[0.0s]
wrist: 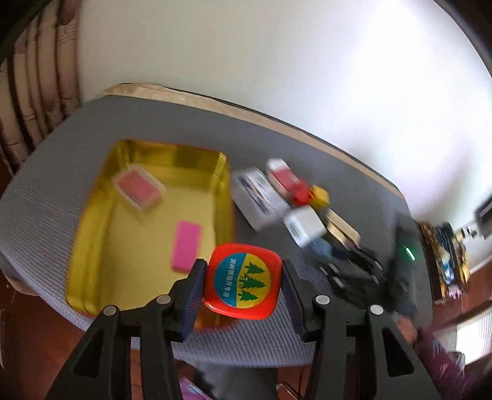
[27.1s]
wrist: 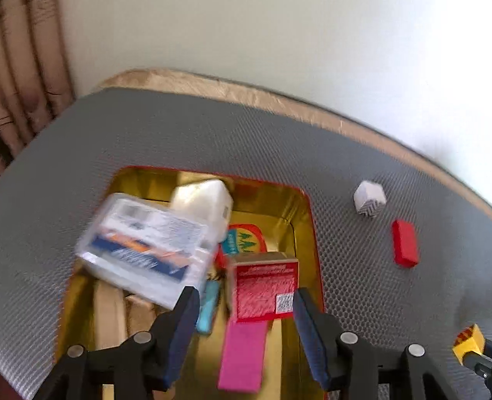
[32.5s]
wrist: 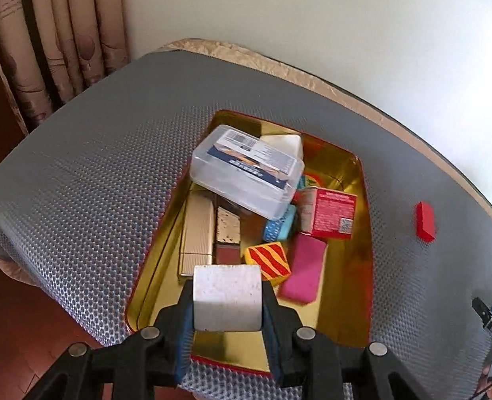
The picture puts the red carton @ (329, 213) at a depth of 21.1 cm.
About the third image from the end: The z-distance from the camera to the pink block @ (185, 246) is 21.0 cm.
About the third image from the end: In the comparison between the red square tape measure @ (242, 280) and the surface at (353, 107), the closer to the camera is the red square tape measure @ (242, 280).
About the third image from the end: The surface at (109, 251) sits 18.9 cm from the camera.
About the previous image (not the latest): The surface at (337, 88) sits 42.3 cm from the camera.
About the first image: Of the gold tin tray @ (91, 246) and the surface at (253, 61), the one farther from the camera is the surface at (253, 61).
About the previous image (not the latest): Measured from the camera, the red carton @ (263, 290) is 16.0 cm away.
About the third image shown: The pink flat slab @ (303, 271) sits 21.2 cm from the camera.
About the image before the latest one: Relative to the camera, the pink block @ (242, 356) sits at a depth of 15.8 cm.
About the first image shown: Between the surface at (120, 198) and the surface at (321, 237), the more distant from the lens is the surface at (321, 237).
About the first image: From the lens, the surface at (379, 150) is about 52.2 cm away.
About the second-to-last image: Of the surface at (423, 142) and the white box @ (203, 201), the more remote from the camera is the surface at (423, 142).
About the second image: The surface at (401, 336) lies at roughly 20.1 cm from the camera.
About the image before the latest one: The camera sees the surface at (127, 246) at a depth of 14.9 cm.
